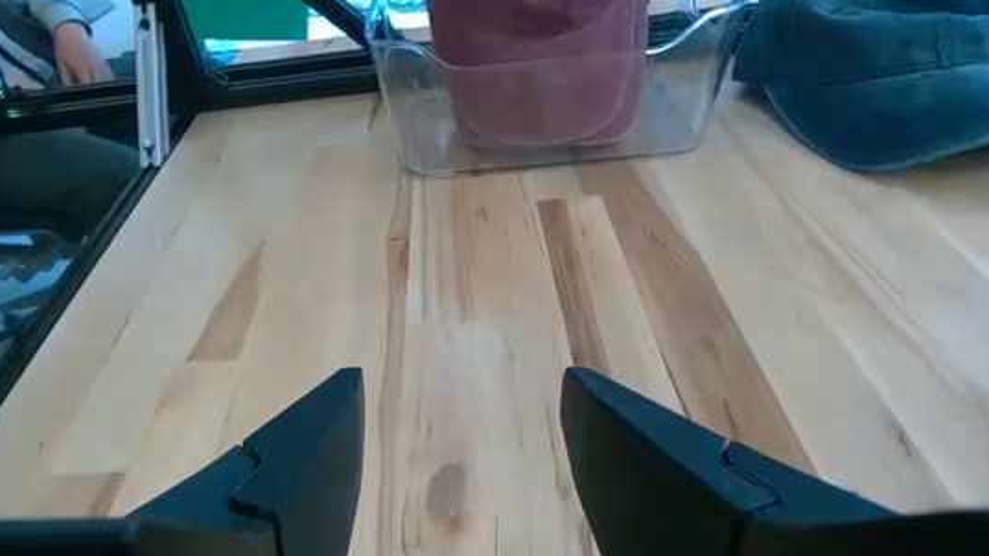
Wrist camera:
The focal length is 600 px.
Input: Please state the horizontal and vertical adjustment that aligns the gripper's axis with the brim at x=886, y=124. I need it in cm. A rough figure will do.
Output: right by 30 and up by 2
Input: What advance is still needed to bring the fingertips level with the brim at x=886, y=124? I need it in cm. A rough figure will do.
Output: 31
